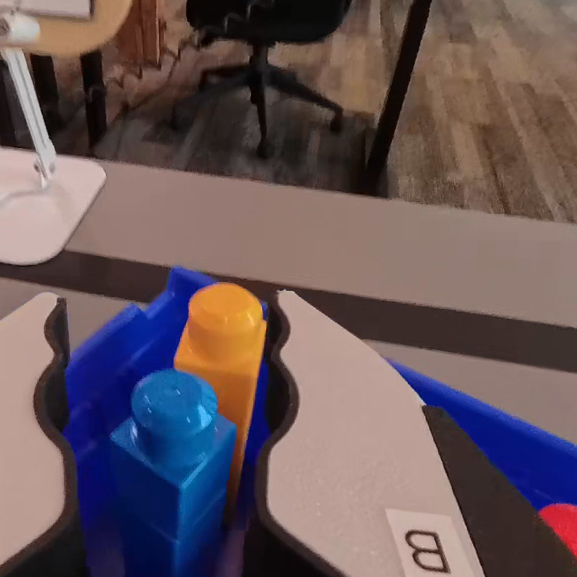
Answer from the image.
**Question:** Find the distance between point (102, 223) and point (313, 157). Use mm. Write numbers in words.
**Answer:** One thousand seven hundred forty-six millimetres

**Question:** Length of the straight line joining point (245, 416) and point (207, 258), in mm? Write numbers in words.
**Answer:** Two hundred forty-two millimetres

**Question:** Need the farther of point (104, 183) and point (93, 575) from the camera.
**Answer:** Point (104, 183)

